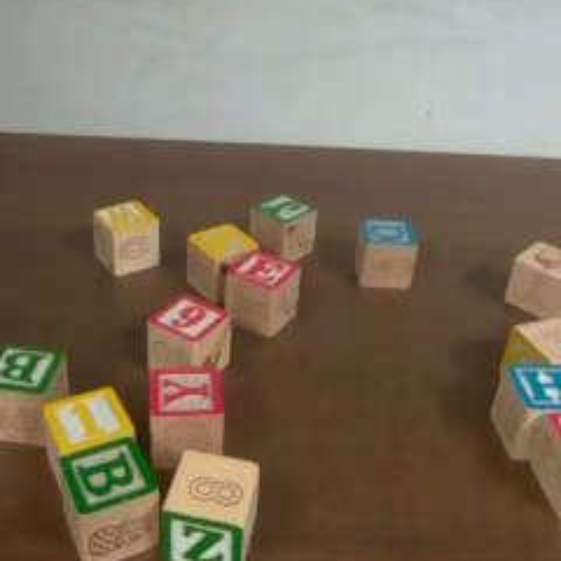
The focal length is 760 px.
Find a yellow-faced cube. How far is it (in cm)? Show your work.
Pixel: (127, 227)
Endpoints: (126, 202), (126, 272)
Span in the image = 272 - 202 = 70 px
Real span ≈ 4.2 cm
Distance = focal length * real span / span in the image = 760 * 4.2 / 70 = 45.6 cm
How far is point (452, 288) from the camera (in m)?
0.45
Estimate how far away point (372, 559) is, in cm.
28.6
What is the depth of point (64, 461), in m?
0.28
